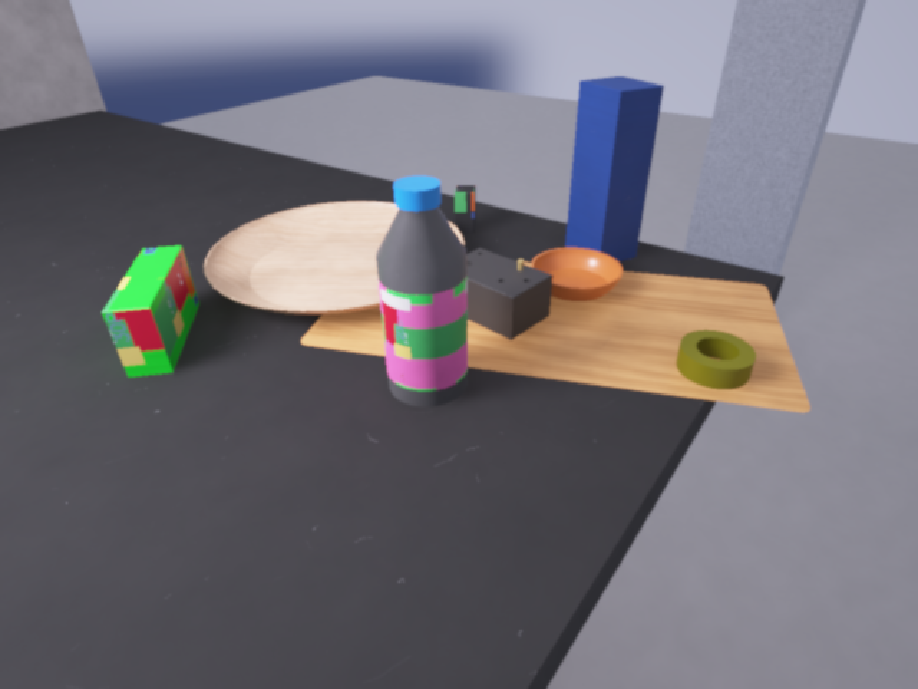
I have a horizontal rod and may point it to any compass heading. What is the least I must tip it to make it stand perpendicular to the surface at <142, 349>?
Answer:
About 0 degrees.
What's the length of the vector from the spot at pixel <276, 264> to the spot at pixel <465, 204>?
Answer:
About 8.8 in.
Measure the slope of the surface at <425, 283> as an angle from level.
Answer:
About 90 degrees.
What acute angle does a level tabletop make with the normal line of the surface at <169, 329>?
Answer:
About 0 degrees.
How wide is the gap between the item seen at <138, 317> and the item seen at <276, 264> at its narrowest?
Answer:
About 0.5 in.
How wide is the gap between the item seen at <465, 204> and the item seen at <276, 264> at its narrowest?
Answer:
About 0.8 in.
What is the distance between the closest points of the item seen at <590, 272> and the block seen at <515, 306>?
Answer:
About 0.8 in.
